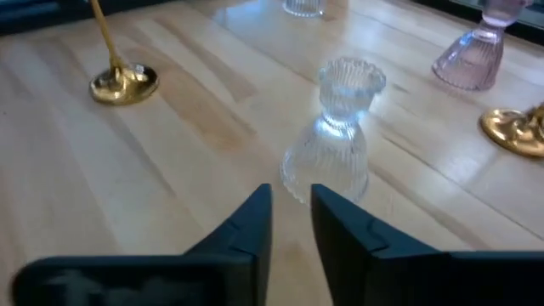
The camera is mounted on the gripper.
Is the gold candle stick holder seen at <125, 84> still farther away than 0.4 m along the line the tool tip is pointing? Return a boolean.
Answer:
False
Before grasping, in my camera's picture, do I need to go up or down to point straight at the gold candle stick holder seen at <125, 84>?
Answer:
In image space, the end effector points at the gold candle stick holder seen at <125, 84> after moving up.
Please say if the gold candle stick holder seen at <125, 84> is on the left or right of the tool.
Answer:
To grasp the gold candle stick holder seen at <125, 84>, the jaws have to slide left.
